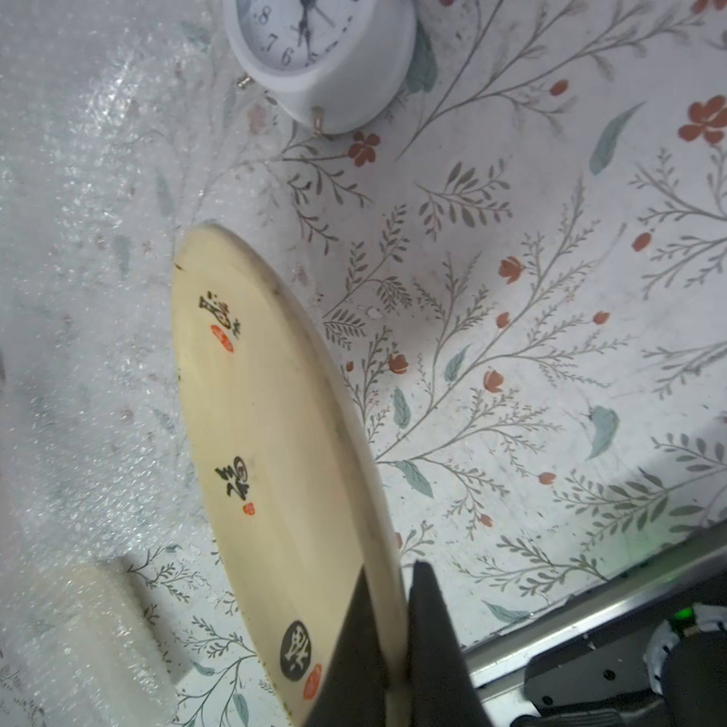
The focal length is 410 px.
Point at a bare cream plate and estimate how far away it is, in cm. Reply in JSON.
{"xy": [271, 468], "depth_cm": 17.3}
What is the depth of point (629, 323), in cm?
19.9
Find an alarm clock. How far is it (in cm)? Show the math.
Location: (323, 51)
Edge pixels: (242, 66), (408, 66)
Size in the image = 408 - 242 = 166 px
Actual size ~ 8.1 cm
Distance from the camera = focal length * actual size / size in the image = 410 * 8.1 / 166 = 20.0 cm
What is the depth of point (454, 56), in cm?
20.8
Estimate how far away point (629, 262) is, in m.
0.195
